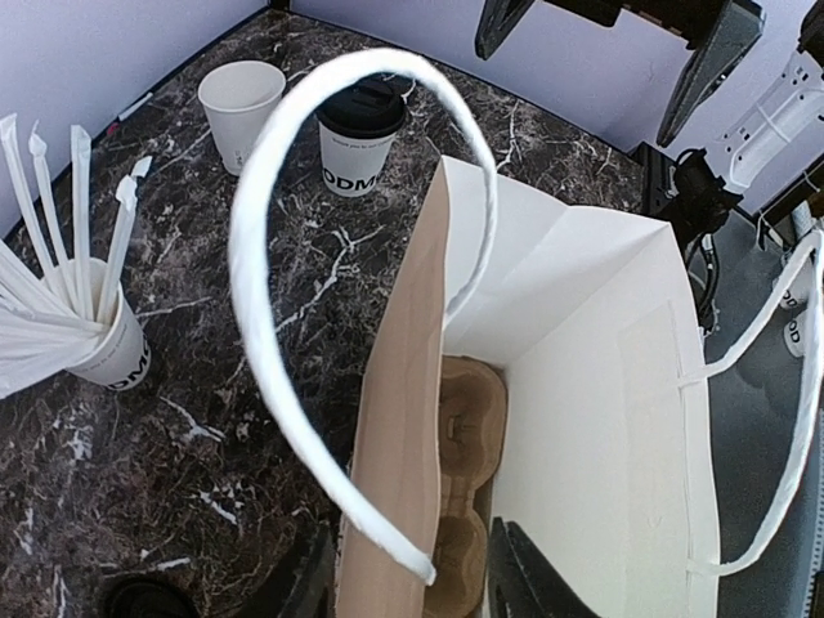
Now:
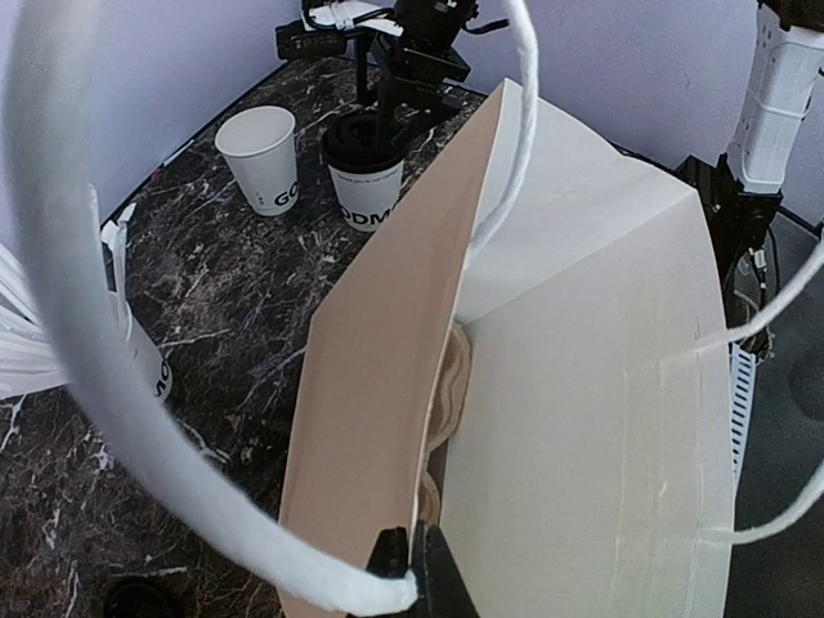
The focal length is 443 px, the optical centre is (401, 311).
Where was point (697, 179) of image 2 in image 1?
[649, 162]
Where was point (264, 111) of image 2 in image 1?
[251, 66]
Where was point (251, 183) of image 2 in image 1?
[232, 141]
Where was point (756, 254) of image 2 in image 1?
[704, 237]
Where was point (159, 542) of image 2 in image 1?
[154, 534]
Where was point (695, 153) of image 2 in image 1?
[649, 140]
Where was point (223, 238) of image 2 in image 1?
[195, 199]
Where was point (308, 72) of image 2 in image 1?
[274, 29]
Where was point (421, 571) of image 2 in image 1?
on the gripper
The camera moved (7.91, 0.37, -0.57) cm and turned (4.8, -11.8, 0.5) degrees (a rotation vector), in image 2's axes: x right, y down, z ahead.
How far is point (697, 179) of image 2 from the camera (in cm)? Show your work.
In image 1: (649, 162)
Lens distortion: too large to triangulate
Estimated depth ≈ 56.5 cm
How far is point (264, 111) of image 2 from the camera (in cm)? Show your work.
In image 1: (251, 66)
Lens distortion: too large to triangulate
Estimated depth ≈ 44.7 cm
